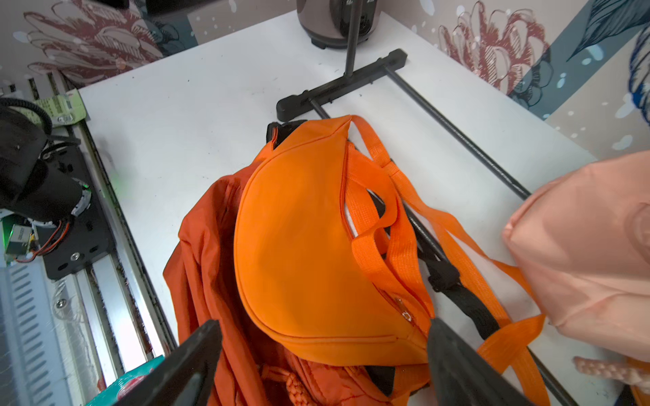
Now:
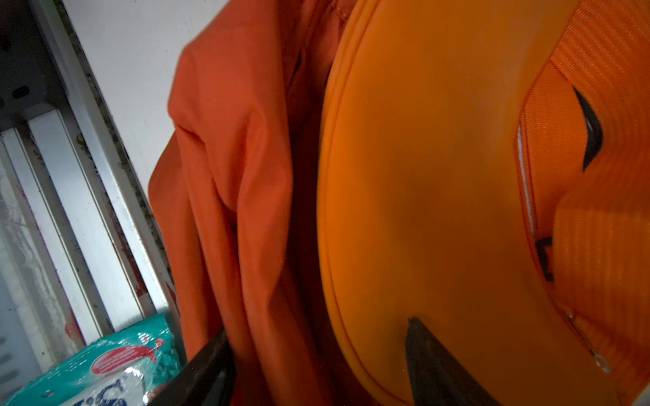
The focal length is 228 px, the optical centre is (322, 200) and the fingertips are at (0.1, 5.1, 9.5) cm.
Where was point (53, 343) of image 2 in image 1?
[87, 397]
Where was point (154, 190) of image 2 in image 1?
[168, 274]
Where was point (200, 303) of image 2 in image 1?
[189, 313]
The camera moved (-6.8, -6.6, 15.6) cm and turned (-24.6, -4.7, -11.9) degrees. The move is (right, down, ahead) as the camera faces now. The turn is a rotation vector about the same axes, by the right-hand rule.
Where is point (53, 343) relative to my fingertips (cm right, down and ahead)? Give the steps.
Same point in image 1: (87, 397)
Lens distortion: small, but non-square pixels can throw off triangulation
Estimated depth ≈ 15.0 cm
Right of the camera ≈ -17.8 cm
Down from the camera ≈ 8.8 cm
Offset = (right, down, depth) − fingertips = (-17.8, 8.8, 15.0) − (0.1, 5.1, 9.5) = (-17.9, 3.7, 5.5) cm
Between the fingers? no
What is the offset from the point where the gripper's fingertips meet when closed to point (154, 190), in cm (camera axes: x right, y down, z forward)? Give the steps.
Same point in image 1: (168, 274)
Lens distortion: small, but non-square pixels can throw off triangulation
Estimated depth ≈ 10.7 cm
Right of the camera = (x − centre x) × depth ÷ focal length = (154 − 322) × 10.7 ÷ 228 = -7.9 cm
Down from the camera = (y − centre y) × depth ÷ focal length = (190 − 200) × 10.7 ÷ 228 = -0.5 cm
Offset = (right, down, depth) − fingertips = (-7.9, -0.5, 10.7) − (0.1, 5.1, 9.5) = (-8.0, -5.6, 1.2) cm
Between the fingers? no
